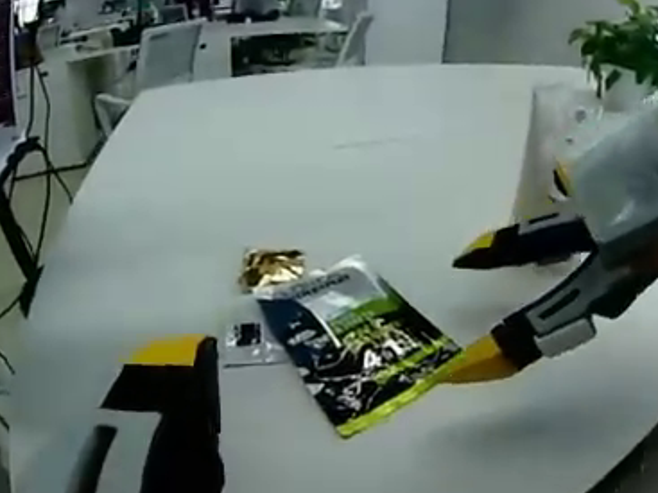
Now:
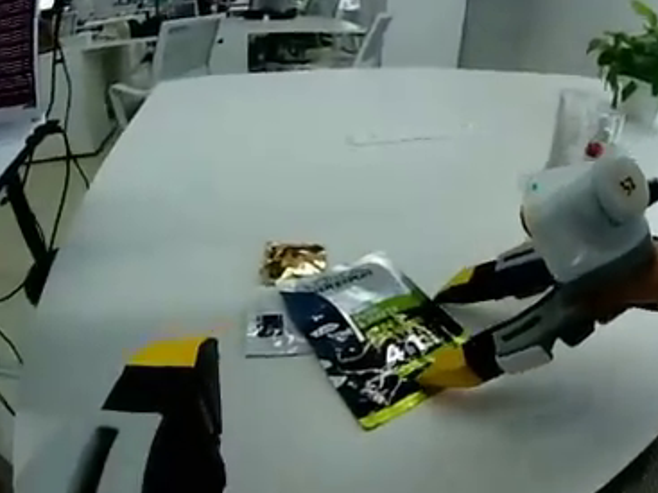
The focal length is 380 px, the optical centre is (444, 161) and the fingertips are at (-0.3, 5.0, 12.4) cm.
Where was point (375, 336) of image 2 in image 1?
[352, 341]
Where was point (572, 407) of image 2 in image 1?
[564, 407]
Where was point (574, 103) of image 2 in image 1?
[547, 99]
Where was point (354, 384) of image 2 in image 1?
[331, 391]
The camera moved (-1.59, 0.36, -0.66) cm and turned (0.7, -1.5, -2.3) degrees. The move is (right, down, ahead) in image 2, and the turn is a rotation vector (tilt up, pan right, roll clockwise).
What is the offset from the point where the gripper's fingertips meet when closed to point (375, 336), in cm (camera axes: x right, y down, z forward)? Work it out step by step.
Same point in image 1: (352, 341)
Lens distortion: too large to triangulate
Estimated depth ≈ 28.2 cm
Right of the camera ≈ -5.6 cm
Down from the camera ≈ 14.2 cm
Offset = (right, down, depth) − fingertips = (-5.6, 14.2, 28.2) − (-0.3, 5.0, 12.4) = (-5.3, 9.2, 15.8) cm
Between the fingers? no
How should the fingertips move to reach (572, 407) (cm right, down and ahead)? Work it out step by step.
Same point in image 1: (564, 407)
Lens distortion: too large to triangulate
Estimated depth ≈ 23.2 cm
Right of the camera ≈ 9.7 cm
Down from the camera ≈ 18.7 cm
Offset = (right, down, depth) − fingertips = (9.7, 18.7, 23.2) − (-0.3, 5.0, 12.4) = (10.0, 13.7, 10.8) cm
Between the fingers? no
